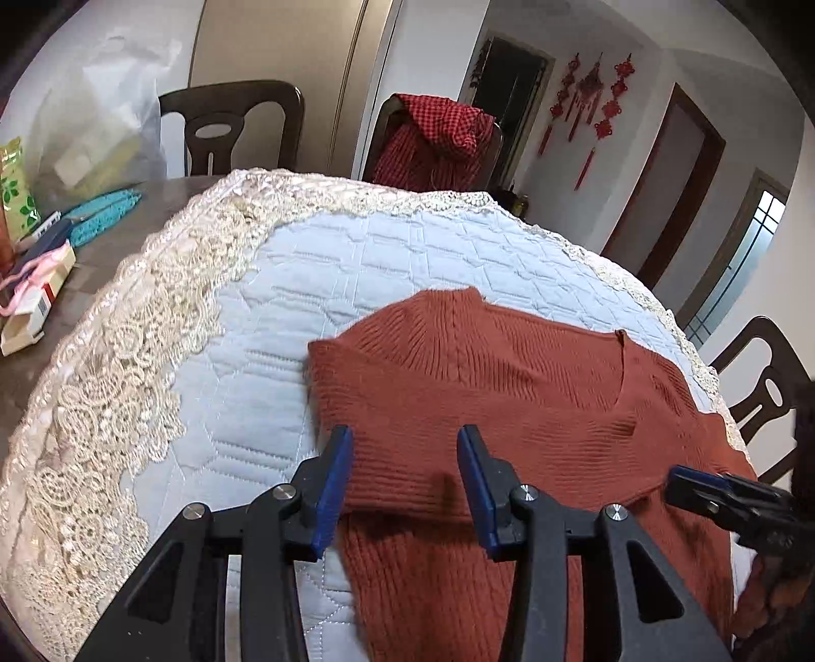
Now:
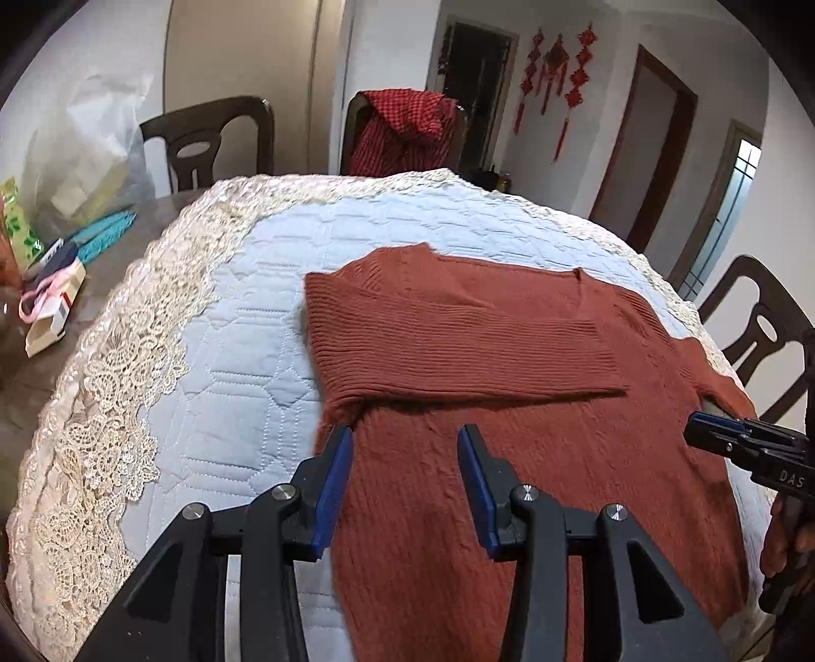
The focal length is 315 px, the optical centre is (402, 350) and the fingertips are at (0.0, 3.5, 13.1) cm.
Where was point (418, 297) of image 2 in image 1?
[468, 363]
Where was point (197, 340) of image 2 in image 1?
[194, 389]
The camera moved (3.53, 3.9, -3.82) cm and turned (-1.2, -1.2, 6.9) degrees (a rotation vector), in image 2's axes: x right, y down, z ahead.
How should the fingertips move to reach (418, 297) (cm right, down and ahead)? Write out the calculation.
Same point in image 1: (468, 363)
Lens distortion: small
Corrected for the turn = (468, 363) rotated by (1.2, 1.2, -6.9) degrees = (476, 348)
Disparity in x = 476 - 418 = 58 px
Pixels from centre = 476 - 402 = 74 px
Depth = (focal length × move right - pixels from centre × move ahead) / disparity = (315 × 3.53 - 74 × (-3.82)) / 58 = (1111.95 - (-282.68)) / 58 = 1394.63 / 58 = 24.0 cm
Right of the camera = (x - centre x) × depth / focal length = (418 - 402) × 24.0 / 315 = 1.2 cm
Down from the camera = (y - centre y) × depth / focal length = (297 - 350) × 24.0 / 315 = -4.0 cm
Offset = (right, down, depth) - fingertips = (1.2, -4.0, 24.0) - (0.0, 3.5, 13.1) = (1.2, -7.5, 10.9) cm
Between the fingers? no
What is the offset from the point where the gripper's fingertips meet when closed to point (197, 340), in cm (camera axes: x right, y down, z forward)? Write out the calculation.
Same point in image 1: (194, 389)
Lens distortion: too large to triangulate
Depth ≈ 18.7 cm
Right of the camera ≈ -14.4 cm
Down from the camera ≈ -0.7 cm
Offset = (right, down, depth) - fingertips = (-14.4, -0.7, 18.7) - (0.0, 3.5, 13.1) = (-14.4, -4.2, 5.6) cm
Between the fingers? no
